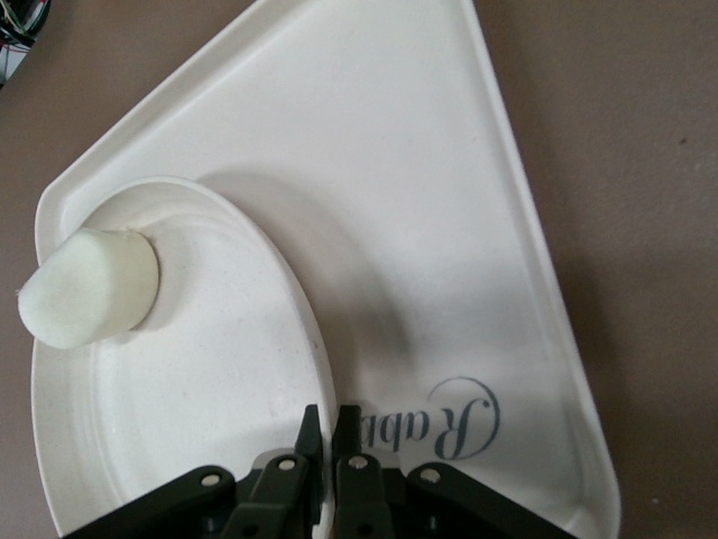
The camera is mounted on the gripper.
Prompt: the depth at the tray at (425, 225) in mm? Digits only.
Response: 153

Prompt: Compute the depth of the surface at (633, 341) in camera coordinates. (in mm) Digits only.
Response: 123

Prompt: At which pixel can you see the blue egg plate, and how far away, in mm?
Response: blue egg plate not visible

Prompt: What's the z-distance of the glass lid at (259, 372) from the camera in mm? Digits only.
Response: not in view

Prompt: Work out how far the plate at (168, 392) is from the camera's viewpoint. (in mm) Digits only.
Response: 210

